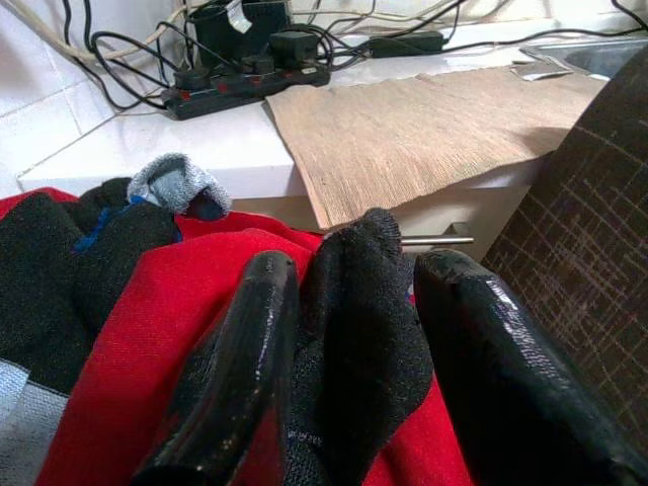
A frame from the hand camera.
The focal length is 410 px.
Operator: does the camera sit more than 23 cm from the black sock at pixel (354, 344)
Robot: no
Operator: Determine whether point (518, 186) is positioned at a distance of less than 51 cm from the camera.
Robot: yes
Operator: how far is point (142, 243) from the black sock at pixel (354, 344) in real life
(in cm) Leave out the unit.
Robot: 8.0
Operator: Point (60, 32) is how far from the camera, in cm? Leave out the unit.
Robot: 43.1
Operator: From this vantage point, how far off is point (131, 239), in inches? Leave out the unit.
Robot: 5.3
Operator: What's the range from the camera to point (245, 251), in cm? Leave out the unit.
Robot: 13.1
